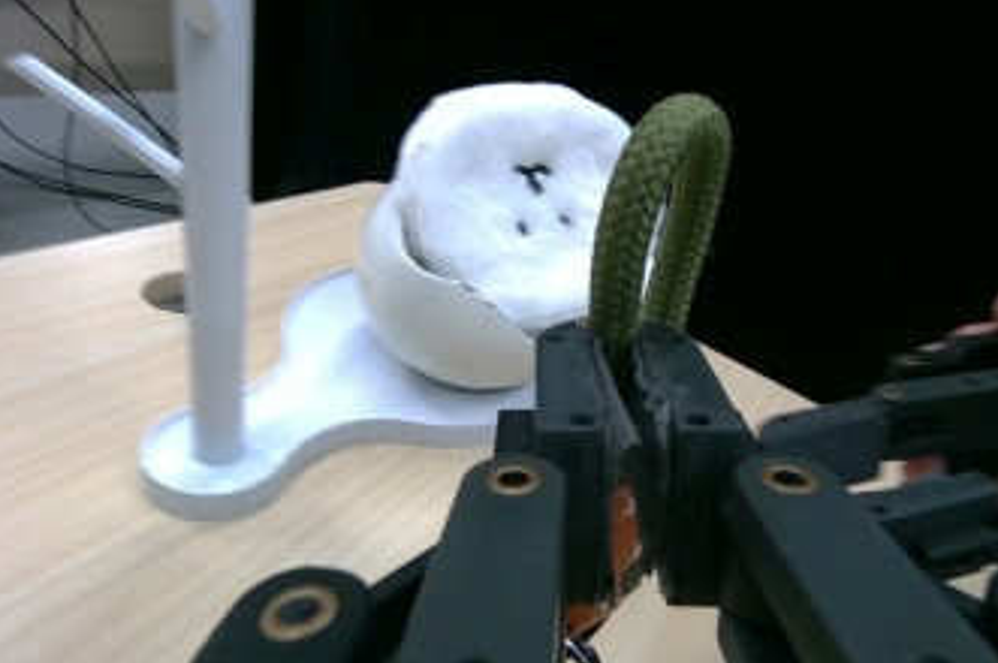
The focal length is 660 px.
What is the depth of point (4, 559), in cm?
23.3
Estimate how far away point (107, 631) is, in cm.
22.2
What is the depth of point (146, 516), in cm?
26.2
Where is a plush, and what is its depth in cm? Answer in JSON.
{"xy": [511, 146], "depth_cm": 32.7}
